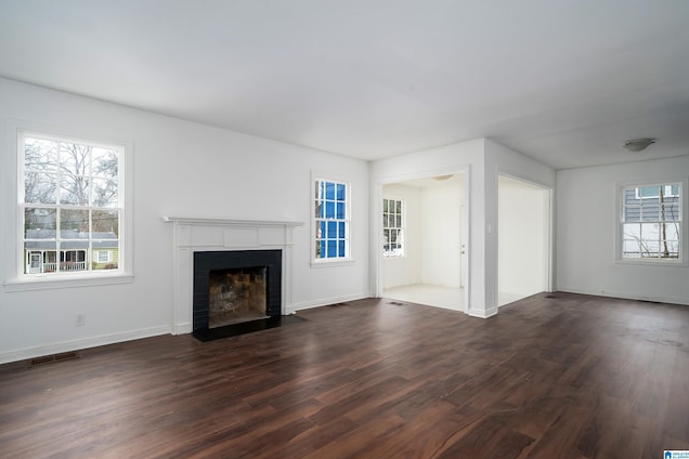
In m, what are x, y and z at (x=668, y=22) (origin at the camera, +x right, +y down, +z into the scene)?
(2.23, -1.42, 2.38)

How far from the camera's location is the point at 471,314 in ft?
17.4

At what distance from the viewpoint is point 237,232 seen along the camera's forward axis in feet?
16.0

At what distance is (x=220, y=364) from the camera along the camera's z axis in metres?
3.32

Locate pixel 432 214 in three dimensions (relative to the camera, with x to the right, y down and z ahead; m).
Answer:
(2.25, -0.37, 8.83)

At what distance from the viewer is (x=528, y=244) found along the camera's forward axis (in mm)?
7979

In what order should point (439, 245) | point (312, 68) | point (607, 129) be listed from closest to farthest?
point (312, 68), point (607, 129), point (439, 245)

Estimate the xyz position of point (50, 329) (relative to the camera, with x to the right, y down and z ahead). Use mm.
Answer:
(-3020, 1030, 3555)

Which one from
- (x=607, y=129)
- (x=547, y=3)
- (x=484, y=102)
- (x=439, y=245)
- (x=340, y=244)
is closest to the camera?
(x=547, y=3)

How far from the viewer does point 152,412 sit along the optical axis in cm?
242

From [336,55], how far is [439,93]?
128 centimetres

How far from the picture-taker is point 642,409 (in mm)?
2503

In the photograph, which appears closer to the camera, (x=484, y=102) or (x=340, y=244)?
(x=484, y=102)

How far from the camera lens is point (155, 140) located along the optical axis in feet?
13.9

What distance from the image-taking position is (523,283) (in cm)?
803

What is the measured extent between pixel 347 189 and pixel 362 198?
39 centimetres

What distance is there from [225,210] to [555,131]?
4781 millimetres

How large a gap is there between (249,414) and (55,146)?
3.49 metres

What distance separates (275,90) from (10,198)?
9.13ft

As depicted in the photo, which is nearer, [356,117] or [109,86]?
[109,86]

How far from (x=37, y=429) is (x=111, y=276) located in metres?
1.95

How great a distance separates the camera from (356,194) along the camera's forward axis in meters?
6.69
